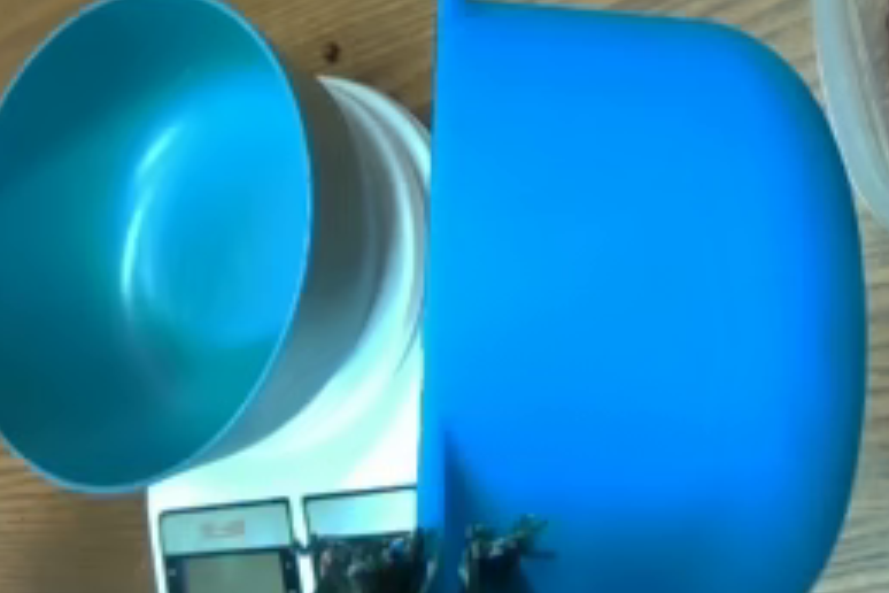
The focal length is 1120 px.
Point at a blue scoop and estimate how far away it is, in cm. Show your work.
Position in the image: (646, 260)
Endpoints: (429, 317), (863, 334)
Size in the image = sqrt((863 - 429)^2 + (334 - 317)^2) = 434 px
Physical size ≈ 4.1 cm
Distance from the camera = focal length * physical size / size in the image = 1120 * 4.1 / 434 = 10.6 cm
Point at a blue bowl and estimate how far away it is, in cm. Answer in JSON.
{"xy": [163, 253], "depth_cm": 43.8}
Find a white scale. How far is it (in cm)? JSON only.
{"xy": [322, 484], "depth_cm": 40.3}
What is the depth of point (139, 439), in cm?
39.1
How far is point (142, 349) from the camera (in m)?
0.428
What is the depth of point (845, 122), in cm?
28.1
